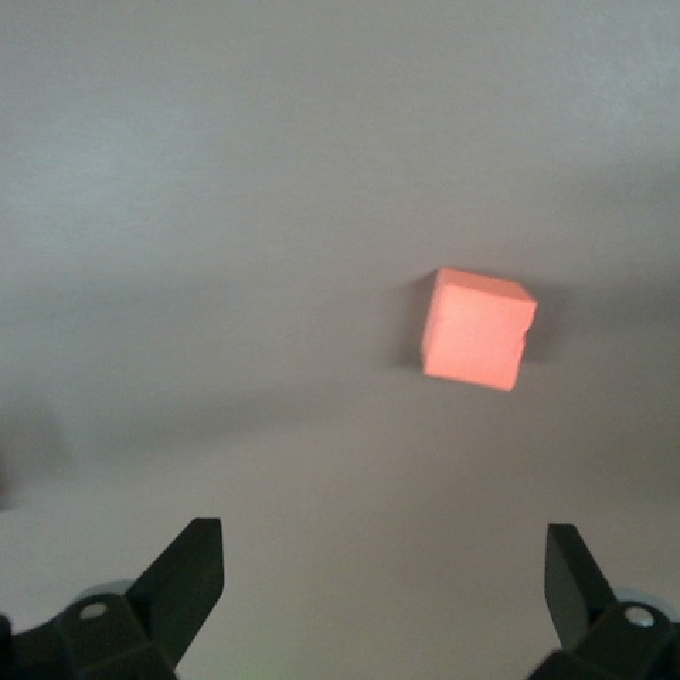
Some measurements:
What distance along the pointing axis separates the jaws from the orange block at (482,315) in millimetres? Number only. 191
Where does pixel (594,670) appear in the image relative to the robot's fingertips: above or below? below
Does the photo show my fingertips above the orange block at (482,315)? no
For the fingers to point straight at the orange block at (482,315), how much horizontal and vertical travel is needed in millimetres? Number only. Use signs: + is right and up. +50, +65
